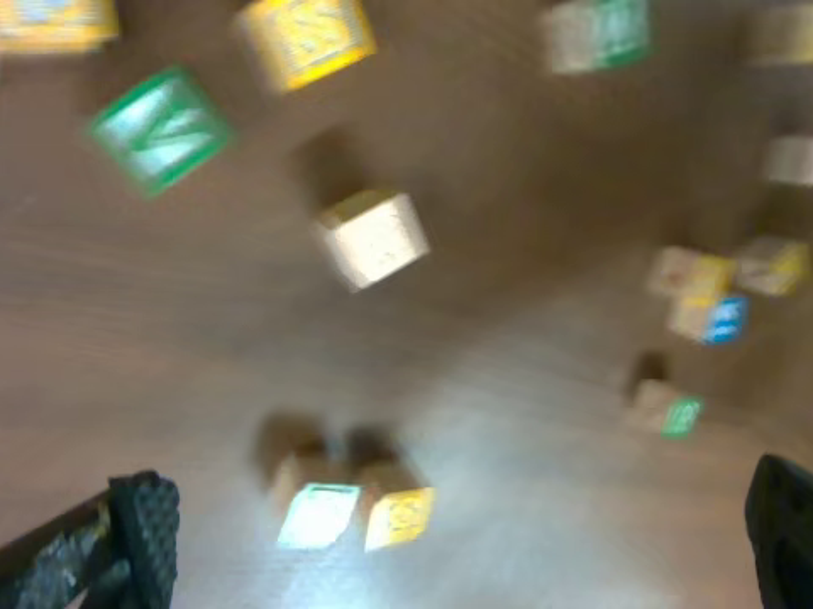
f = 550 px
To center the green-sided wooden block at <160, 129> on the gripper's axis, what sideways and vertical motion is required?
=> Left 97mm, then up 44mm
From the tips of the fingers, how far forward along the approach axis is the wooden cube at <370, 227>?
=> 155mm
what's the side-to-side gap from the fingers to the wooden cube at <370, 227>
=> Left 31mm
